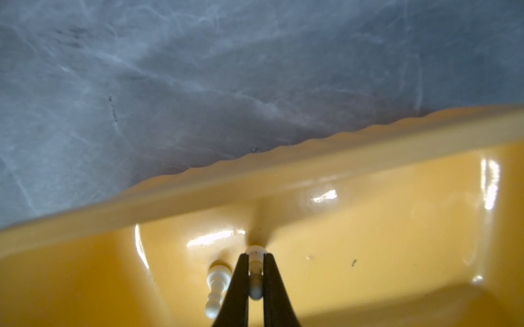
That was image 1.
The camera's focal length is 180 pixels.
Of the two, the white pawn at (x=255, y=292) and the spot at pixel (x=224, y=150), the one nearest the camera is the white pawn at (x=255, y=292).
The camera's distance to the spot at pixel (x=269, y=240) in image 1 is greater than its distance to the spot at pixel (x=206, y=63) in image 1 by 21 mm.
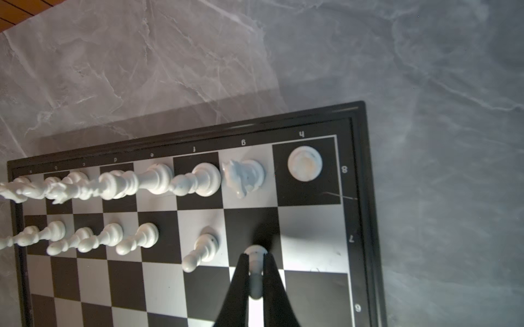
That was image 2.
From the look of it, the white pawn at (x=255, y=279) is 83 mm from the camera.
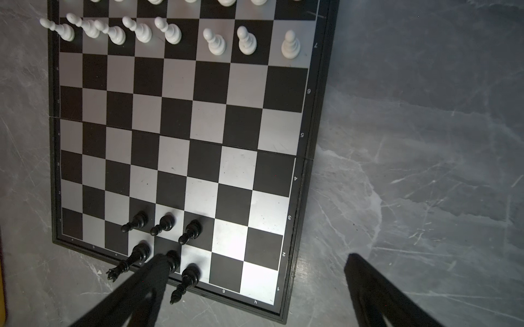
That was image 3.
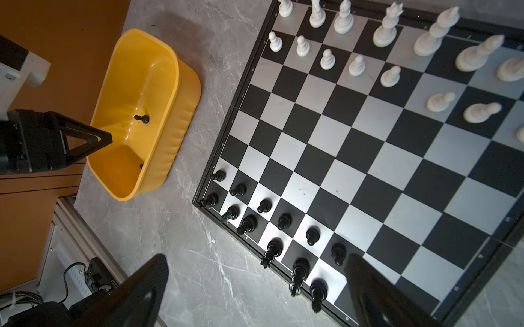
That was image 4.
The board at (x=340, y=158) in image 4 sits 211 mm from the camera.
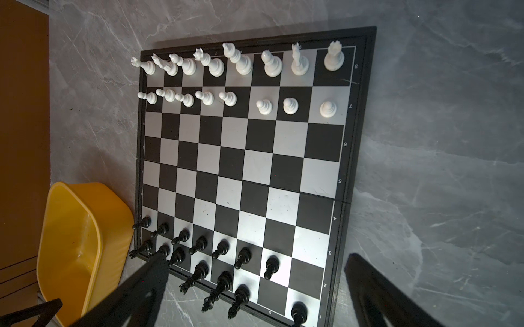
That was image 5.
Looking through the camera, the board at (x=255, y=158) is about 222 mm away.
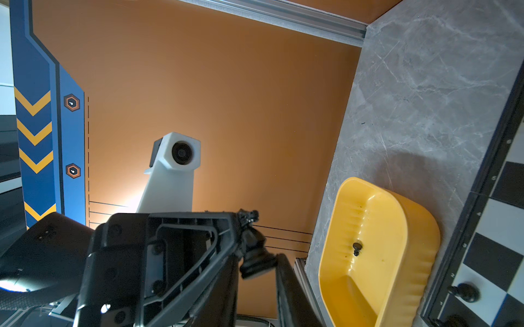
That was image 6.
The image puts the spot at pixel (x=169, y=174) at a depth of 171 mm.
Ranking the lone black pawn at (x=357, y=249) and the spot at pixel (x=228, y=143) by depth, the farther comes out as the spot at pixel (x=228, y=143).
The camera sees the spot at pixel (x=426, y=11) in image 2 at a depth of 105 mm.
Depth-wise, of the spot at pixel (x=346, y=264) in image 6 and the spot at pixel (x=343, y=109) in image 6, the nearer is the spot at pixel (x=346, y=264) in image 6.
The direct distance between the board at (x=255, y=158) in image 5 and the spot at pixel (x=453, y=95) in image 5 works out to 197 mm.
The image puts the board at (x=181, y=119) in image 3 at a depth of 188 mm.
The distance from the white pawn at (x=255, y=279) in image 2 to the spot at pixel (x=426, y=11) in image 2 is 164 mm.
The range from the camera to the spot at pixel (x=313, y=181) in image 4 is 223 mm.
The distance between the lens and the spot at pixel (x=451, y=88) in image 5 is 168 mm.
